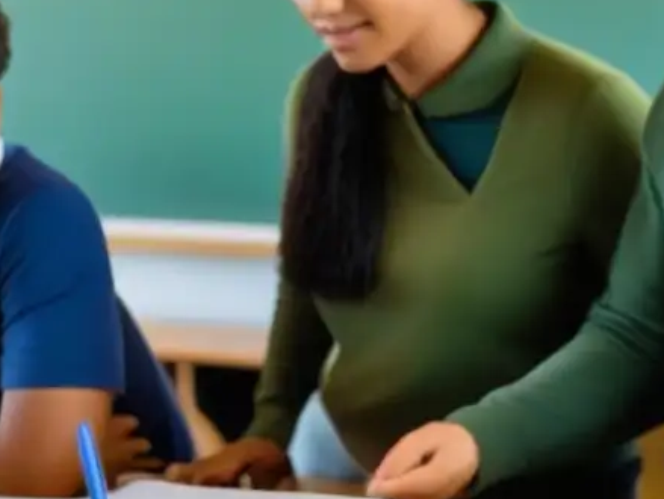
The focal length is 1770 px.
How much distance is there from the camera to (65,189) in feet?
6.07

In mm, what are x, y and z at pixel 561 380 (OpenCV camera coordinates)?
(217, 123, 1693)

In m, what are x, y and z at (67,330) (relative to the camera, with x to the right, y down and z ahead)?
(-0.26, 0.08, 1.77)

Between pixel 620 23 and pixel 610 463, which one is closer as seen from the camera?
pixel 610 463

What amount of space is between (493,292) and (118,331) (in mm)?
394

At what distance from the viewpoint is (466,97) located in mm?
1925

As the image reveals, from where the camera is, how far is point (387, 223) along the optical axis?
6.33 feet

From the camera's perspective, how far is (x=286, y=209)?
1.97m

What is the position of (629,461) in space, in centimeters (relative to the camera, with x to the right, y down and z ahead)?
(33, 24, 202)

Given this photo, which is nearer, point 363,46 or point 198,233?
point 363,46

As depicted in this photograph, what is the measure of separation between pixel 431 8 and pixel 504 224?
0.26 m

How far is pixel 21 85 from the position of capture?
369 centimetres

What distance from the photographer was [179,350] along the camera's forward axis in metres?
3.21

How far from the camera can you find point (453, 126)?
1.95 metres

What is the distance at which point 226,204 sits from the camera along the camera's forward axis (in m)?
3.48

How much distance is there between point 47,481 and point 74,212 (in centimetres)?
29

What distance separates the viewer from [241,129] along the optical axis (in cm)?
347

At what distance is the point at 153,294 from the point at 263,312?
269mm

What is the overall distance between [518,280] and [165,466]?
0.42 metres

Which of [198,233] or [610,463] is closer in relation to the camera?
[610,463]

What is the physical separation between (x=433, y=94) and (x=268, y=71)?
1.51 metres
